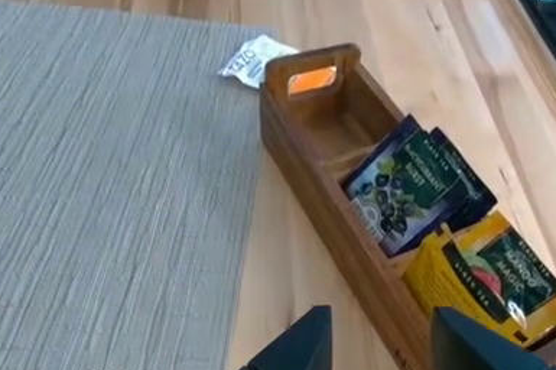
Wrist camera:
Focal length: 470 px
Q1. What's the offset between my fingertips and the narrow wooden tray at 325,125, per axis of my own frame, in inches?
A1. 1.0 inches to the left, 0.6 inches up, 10.7 inches forward

